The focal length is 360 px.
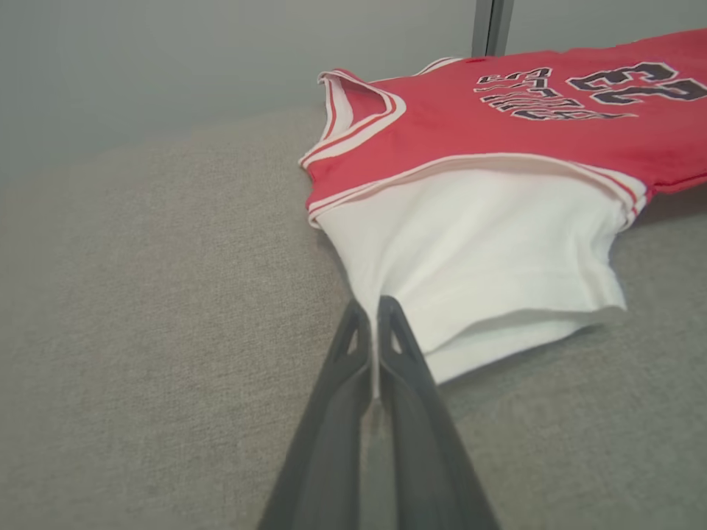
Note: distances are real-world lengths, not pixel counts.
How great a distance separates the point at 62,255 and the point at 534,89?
349mm

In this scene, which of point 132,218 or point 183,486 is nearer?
point 183,486

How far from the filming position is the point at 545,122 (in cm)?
21.1

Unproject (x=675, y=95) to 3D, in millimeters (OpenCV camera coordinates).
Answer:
(222, -117, 229)

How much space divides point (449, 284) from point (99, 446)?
0.521 feet

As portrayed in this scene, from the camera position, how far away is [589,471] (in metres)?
0.122

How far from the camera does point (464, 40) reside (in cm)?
59.3

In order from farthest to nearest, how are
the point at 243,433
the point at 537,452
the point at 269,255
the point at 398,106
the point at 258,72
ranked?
the point at 258,72, the point at 398,106, the point at 269,255, the point at 243,433, the point at 537,452

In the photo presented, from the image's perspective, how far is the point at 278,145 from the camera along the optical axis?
0.297m

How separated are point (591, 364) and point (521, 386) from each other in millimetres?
31

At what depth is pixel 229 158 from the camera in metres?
0.297

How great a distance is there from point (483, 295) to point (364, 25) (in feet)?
1.835

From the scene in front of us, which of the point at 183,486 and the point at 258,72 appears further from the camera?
the point at 258,72

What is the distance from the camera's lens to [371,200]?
0.167 metres

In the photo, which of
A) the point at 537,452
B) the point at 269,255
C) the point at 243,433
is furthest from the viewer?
the point at 269,255

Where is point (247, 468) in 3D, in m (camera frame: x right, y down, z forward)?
(-0.041, 0.078, 0.145)

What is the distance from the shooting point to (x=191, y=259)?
22.0 cm

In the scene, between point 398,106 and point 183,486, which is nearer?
point 183,486

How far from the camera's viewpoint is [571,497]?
0.392ft

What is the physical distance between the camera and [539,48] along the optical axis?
0.635 metres

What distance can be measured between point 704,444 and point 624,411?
2.9 cm

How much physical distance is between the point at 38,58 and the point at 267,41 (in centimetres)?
30.0

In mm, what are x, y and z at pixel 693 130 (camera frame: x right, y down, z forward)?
(192, -76, 187)
